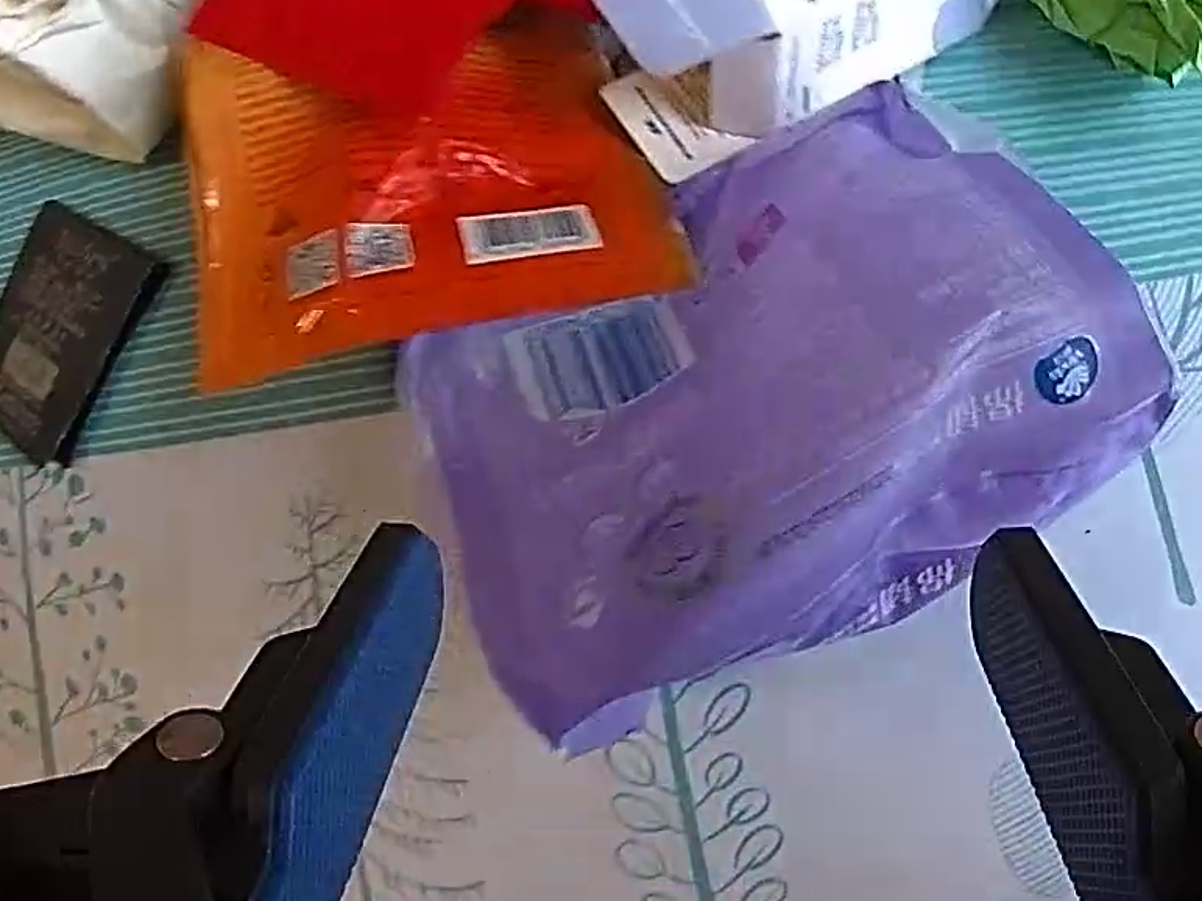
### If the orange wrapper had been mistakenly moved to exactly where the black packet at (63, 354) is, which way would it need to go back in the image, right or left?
right

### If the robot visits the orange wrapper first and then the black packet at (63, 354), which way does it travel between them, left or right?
left

